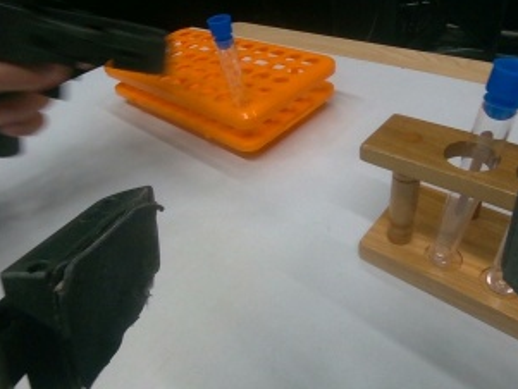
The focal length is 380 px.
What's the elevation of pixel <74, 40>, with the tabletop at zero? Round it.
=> Approximately 13 cm
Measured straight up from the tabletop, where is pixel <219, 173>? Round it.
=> Approximately 0 cm
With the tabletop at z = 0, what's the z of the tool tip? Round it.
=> Approximately 11 cm
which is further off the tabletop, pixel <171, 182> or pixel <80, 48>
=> Pixel <80, 48>
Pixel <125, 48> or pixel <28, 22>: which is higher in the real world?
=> Pixel <28, 22>
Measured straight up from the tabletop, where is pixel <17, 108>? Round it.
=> Approximately 9 cm
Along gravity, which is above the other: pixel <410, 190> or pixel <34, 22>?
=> Pixel <34, 22>
